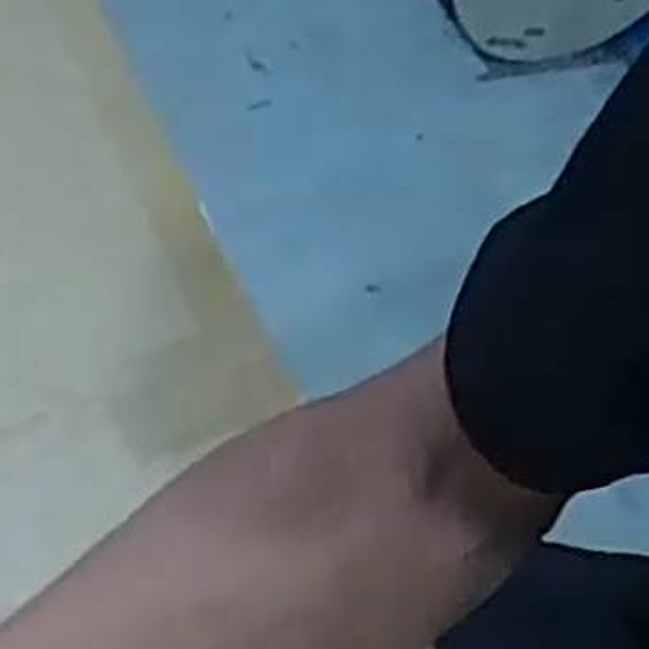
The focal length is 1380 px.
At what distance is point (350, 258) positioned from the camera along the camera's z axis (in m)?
1.498

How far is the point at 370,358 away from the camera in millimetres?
1430

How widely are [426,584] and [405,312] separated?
3.391ft

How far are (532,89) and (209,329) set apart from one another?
1260mm

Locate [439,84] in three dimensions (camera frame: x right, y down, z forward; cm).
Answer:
(14.3, -29.8, 170.4)

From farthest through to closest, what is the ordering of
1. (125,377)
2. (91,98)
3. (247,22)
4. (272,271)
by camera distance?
(247,22)
(272,271)
(91,98)
(125,377)

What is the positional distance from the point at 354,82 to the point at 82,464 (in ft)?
4.100

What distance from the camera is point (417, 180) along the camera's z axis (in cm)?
161.7

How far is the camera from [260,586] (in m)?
0.397

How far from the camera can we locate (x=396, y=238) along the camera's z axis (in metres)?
1.530

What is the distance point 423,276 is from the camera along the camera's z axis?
4.904 feet

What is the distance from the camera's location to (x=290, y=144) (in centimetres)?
162.2

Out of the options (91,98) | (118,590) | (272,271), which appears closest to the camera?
(118,590)

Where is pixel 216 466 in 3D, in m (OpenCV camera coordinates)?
(-0.034, 0.044, 0.428)

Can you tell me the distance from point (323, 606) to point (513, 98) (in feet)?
4.500

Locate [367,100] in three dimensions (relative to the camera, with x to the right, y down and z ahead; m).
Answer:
(0.052, -0.274, 1.680)

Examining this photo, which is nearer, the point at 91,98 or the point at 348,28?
the point at 91,98

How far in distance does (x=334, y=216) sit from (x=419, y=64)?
0.926ft

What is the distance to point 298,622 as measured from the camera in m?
0.403

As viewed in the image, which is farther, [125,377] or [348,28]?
[348,28]

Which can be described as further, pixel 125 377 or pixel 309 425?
pixel 125 377

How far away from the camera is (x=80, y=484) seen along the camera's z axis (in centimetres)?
49.9

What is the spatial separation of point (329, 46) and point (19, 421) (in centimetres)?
128.1
